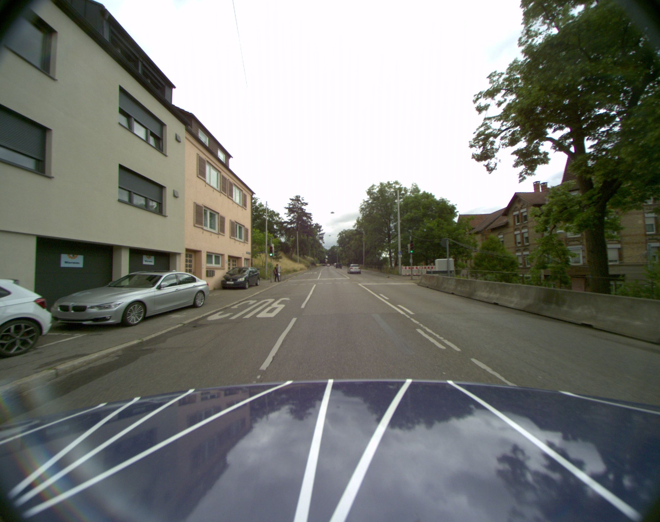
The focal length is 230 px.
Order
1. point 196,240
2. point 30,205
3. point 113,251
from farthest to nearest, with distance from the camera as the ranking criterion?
1. point 196,240
2. point 113,251
3. point 30,205

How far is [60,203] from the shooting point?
6.60m

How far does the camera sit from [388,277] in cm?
3063

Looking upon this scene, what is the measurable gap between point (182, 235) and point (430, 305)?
40.6 feet

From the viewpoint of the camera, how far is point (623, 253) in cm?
2520

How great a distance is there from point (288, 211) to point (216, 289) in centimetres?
5419

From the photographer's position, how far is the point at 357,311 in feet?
30.1

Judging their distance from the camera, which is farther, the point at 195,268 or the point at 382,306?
the point at 195,268

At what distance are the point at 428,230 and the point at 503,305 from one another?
57.6 ft

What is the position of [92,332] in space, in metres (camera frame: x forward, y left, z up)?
(5.49, 5.67, -1.63)

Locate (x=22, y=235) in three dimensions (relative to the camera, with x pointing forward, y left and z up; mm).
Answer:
(5792, 7711, 699)

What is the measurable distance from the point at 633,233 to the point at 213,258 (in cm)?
4176

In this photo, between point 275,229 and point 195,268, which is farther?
point 275,229

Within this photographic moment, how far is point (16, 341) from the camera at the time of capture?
4322mm

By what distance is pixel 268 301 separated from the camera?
1135cm

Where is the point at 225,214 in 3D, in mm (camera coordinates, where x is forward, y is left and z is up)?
(16488, 7521, 3451)

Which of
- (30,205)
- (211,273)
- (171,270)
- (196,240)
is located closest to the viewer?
(30,205)

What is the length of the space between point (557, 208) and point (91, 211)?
58.2ft

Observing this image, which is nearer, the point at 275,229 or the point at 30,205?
the point at 30,205

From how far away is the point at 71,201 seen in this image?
686 cm

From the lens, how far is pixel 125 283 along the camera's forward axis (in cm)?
744

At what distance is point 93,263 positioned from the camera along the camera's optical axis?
26.1 ft

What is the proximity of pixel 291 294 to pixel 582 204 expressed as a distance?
13008 millimetres
